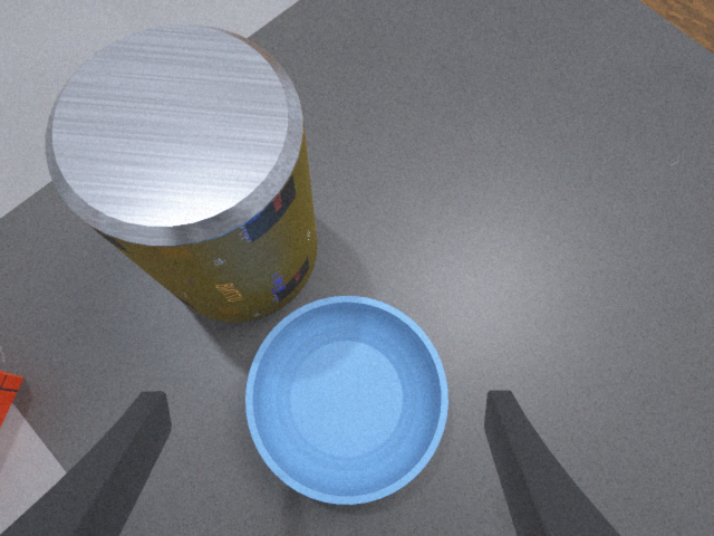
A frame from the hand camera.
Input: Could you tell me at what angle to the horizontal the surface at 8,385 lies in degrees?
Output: 90
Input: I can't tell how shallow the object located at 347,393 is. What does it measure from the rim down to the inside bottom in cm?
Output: 1.9
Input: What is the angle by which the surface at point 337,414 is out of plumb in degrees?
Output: 90
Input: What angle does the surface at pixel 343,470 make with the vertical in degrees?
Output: 52
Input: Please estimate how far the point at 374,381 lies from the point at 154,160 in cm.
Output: 13.5
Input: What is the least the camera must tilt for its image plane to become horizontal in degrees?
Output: 18
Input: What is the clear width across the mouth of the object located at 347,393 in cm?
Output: 7.7
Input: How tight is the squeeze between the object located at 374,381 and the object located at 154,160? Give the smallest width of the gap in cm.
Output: 0.9
